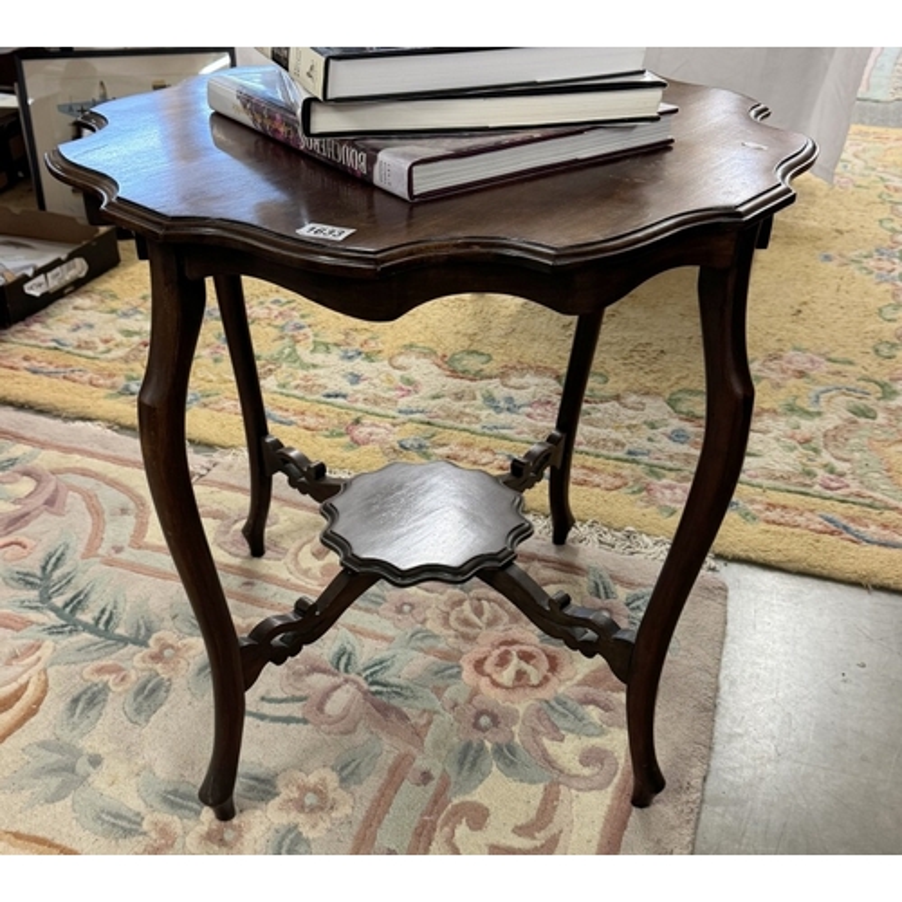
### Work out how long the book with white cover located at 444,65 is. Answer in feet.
1 foot

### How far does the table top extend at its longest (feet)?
2 feet

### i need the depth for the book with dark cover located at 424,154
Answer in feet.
4 feet

